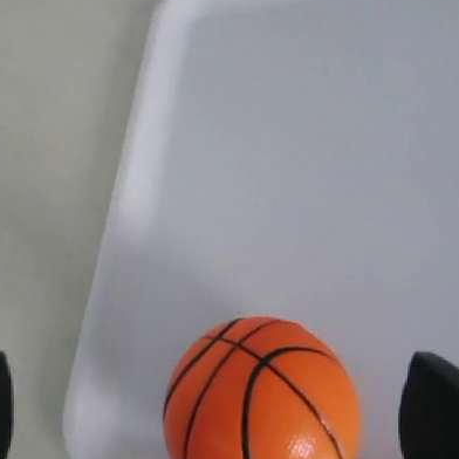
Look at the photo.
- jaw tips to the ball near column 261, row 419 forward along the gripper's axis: 19 mm.
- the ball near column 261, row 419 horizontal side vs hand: Right.
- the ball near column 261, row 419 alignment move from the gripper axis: Right 13 mm, down 21 mm.
